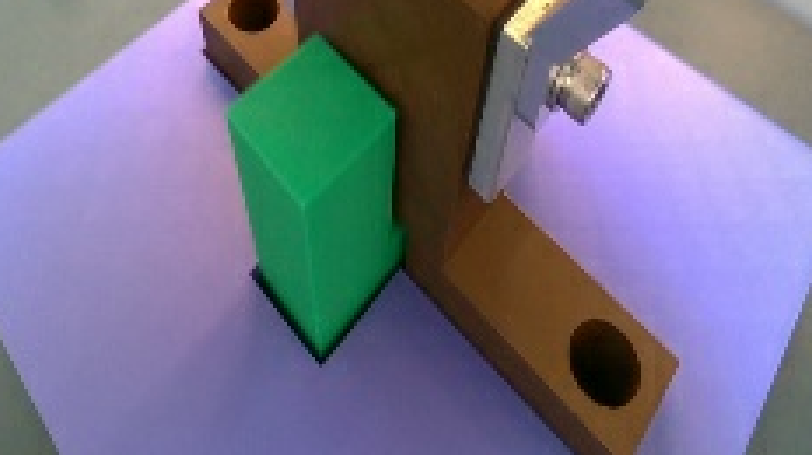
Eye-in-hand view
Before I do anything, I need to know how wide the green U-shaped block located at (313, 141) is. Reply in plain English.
Side to side, the width of the green U-shaped block located at (313, 141) is about 3.8 cm.
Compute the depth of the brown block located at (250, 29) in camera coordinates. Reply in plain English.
The brown block located at (250, 29) has a depth from the camera of 22.8 cm.
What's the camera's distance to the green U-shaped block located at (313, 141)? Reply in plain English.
The estimated depth of the green U-shaped block located at (313, 141) from the camera is 12.6 cm.
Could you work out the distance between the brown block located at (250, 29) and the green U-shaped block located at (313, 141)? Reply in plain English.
The actual distance between the brown block located at (250, 29) and the green U-shaped block located at (313, 141) is close to 11.5 cm.
